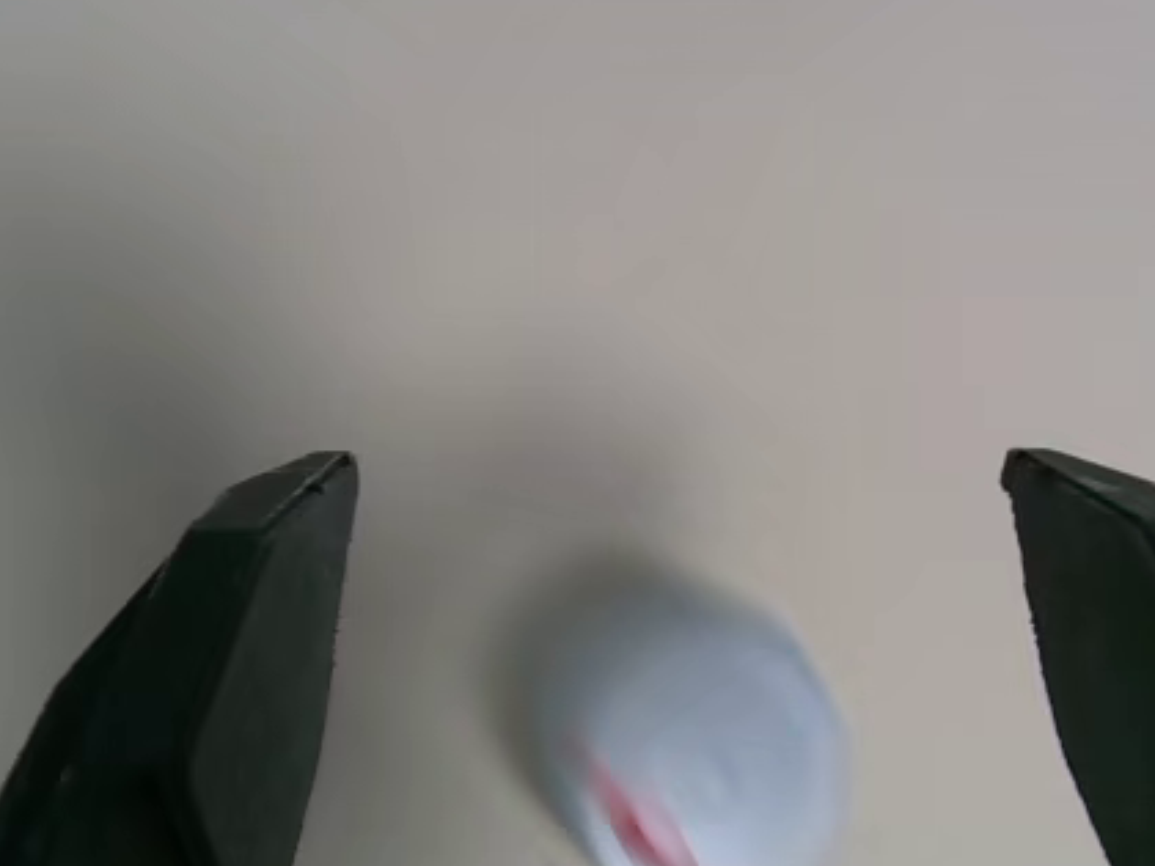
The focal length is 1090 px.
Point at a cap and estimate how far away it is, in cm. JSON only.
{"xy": [699, 749], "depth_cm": 19.9}
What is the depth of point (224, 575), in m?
0.094
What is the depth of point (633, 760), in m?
0.197
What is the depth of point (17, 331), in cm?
21.2
